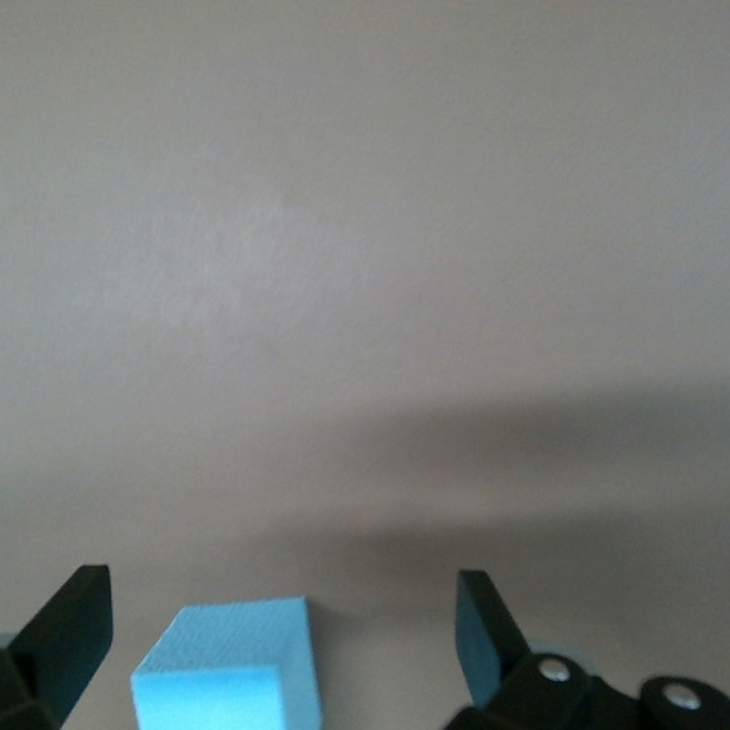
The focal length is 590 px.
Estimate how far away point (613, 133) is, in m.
0.249
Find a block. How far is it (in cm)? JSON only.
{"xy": [228, 666], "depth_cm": 22.0}
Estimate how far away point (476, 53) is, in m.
0.255
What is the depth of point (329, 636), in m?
0.274
